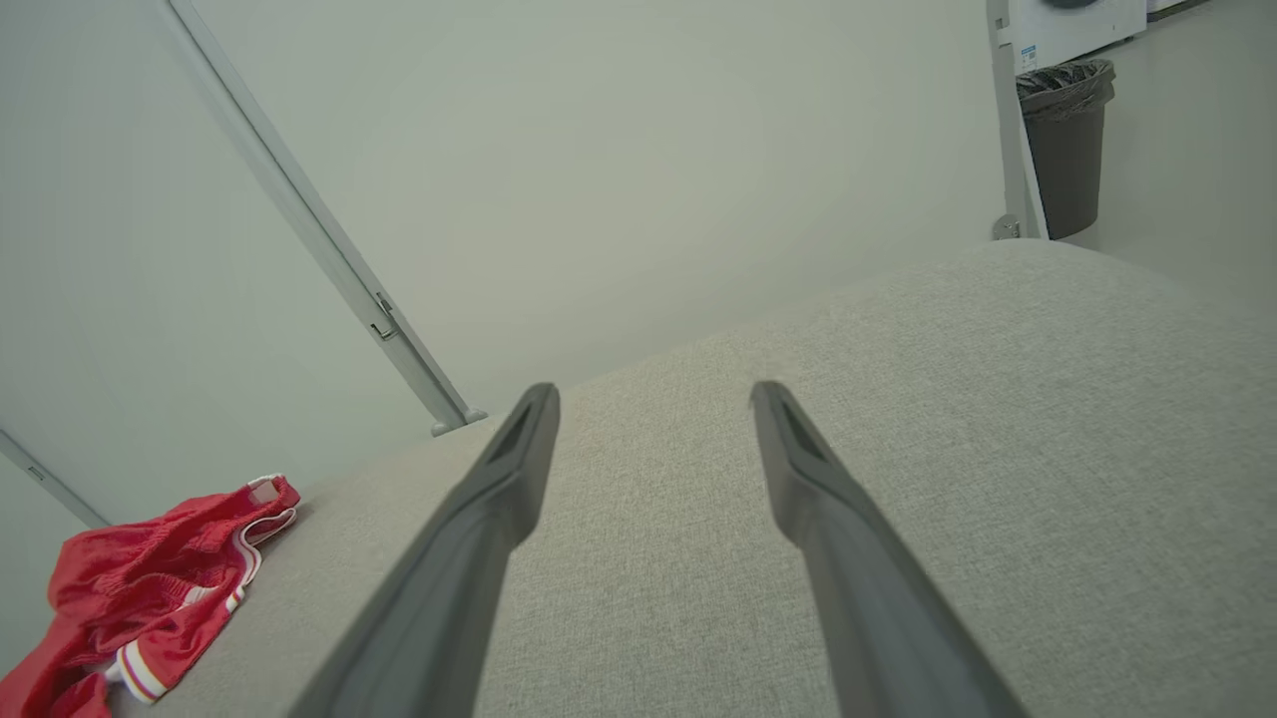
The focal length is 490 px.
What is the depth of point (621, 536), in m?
0.28
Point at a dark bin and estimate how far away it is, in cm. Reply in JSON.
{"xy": [1065, 91], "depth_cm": 87.3}
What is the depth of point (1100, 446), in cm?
21.4
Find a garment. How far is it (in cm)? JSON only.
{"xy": [148, 581], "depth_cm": 37.3}
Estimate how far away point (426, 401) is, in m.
0.87
